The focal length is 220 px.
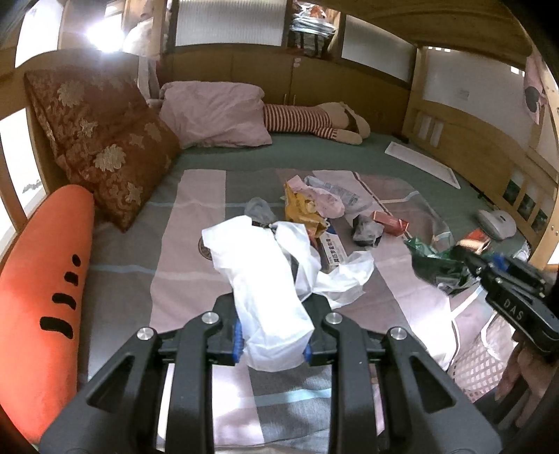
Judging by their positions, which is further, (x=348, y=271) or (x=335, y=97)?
(x=335, y=97)

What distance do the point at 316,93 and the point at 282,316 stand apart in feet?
5.017

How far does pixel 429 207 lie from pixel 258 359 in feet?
2.322

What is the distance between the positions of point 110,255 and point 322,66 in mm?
1531

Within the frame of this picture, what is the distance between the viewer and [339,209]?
43.6 centimetres

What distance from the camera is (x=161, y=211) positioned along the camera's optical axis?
44.5 centimetres

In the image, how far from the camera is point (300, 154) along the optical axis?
0.802 m

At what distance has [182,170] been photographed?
1.995 feet

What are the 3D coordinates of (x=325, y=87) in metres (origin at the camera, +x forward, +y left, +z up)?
(1.226, -0.372, 0.949)

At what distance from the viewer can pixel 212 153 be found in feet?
2.412

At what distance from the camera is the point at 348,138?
40.07 inches

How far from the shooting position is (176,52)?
2.969 ft

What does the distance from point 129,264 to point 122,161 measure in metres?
0.231

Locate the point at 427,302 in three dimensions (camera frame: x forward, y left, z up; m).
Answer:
(0.307, -0.295, -0.145)

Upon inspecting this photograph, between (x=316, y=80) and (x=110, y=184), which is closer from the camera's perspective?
(x=110, y=184)

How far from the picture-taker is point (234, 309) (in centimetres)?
8.2

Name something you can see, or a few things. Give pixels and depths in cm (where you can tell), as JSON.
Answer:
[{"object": "bed", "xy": [119, 265], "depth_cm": 31.3}, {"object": "red packet", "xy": [390, 220], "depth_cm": 41.9}, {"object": "yellow snack bag", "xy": [302, 210]}, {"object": "white plastic bag", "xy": [269, 290], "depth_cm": 8.0}, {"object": "grey crumpled scrap", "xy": [365, 229], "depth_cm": 40.4}, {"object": "pink plastic bag", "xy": [325, 201], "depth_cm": 43.9}]

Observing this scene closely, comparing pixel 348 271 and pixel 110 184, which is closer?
pixel 348 271
